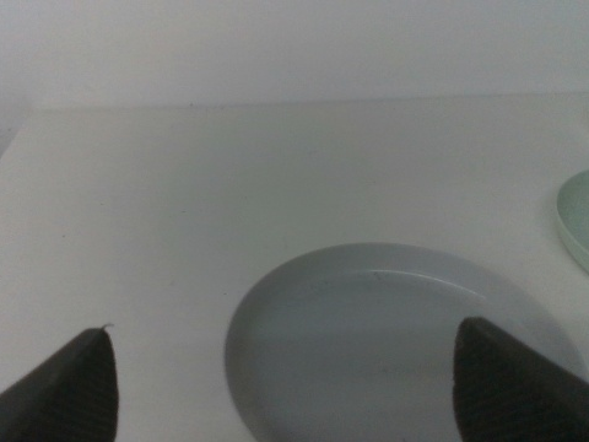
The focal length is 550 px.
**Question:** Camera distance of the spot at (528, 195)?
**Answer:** 45.3 centimeters.

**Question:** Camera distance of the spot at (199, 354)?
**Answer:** 31.1 centimeters.

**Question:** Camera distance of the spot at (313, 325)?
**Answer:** 32.8 centimeters.

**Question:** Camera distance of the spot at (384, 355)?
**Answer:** 31.0 centimeters.

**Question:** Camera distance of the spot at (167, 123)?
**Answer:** 56.8 centimeters.

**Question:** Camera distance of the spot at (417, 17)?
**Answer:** 57.7 centimeters.

